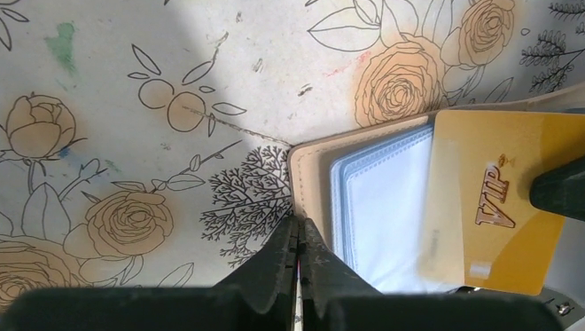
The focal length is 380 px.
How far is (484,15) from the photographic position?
0.140 metres

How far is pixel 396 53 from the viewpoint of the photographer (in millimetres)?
134

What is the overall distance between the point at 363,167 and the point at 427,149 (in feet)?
0.099

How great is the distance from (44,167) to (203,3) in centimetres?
6.5

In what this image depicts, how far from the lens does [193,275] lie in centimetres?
14.5

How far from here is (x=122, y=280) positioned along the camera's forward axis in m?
0.135

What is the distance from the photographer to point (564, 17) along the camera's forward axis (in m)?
0.154

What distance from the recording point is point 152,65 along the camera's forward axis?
109 millimetres

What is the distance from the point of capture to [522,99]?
0.544ft

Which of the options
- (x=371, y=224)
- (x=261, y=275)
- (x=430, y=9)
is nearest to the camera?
(x=261, y=275)

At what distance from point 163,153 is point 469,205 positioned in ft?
0.397

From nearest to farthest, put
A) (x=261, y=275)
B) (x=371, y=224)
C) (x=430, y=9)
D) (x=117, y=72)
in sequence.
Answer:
(x=261, y=275), (x=117, y=72), (x=430, y=9), (x=371, y=224)

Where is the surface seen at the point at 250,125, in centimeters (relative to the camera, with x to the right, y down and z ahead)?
(-1.4, -1.3, 12.7)

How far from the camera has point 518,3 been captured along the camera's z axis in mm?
143

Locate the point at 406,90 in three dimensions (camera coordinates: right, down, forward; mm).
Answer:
(43, -28, 143)

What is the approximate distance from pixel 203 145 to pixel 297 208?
0.044 metres

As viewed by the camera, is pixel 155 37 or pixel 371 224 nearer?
pixel 155 37

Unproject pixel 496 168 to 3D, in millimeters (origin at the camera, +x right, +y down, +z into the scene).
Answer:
(80, 1, 146)

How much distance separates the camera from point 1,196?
0.360 feet

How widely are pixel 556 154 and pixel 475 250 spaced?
5.1 centimetres

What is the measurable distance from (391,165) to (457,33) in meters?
0.054

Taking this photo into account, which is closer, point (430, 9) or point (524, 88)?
point (430, 9)
